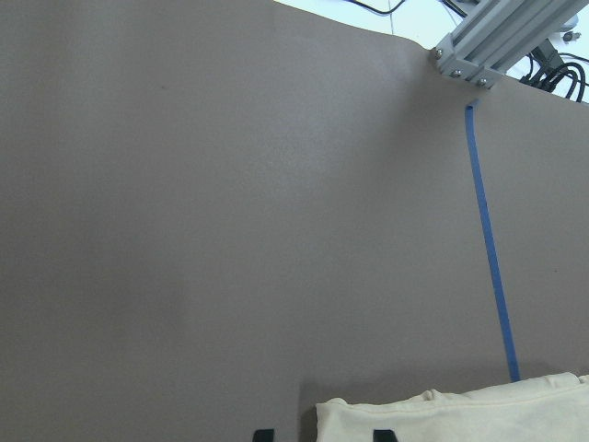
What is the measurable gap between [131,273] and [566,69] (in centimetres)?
64.6

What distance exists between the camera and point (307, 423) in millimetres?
256

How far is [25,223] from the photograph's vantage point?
0.239 m

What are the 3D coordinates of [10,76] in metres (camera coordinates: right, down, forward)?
(-0.176, -0.091, 0.264)

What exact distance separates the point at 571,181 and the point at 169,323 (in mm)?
422

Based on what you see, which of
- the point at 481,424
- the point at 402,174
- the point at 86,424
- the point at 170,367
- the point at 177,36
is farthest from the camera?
the point at 402,174

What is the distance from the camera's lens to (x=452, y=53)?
1.306ft

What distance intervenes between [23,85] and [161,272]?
0.479 ft

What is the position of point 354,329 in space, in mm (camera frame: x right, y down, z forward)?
(40, 72, 290)

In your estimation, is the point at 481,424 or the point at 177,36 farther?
the point at 177,36

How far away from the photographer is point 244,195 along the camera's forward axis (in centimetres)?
29.6

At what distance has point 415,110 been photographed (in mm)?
392

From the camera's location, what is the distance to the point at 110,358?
23.1cm

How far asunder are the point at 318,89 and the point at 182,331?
0.726ft

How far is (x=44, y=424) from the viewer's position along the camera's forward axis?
0.689ft

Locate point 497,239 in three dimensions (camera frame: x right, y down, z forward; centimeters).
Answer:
(17.6, 1.4, 37.2)

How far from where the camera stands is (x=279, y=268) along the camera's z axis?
0.939ft

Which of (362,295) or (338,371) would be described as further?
(362,295)

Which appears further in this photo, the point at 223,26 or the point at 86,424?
the point at 223,26

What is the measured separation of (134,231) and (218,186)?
0.206 ft

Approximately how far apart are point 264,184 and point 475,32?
0.238 metres

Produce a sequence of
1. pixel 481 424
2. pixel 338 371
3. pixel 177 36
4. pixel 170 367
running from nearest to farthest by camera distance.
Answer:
pixel 170 367 → pixel 338 371 → pixel 481 424 → pixel 177 36

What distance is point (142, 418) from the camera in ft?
0.743
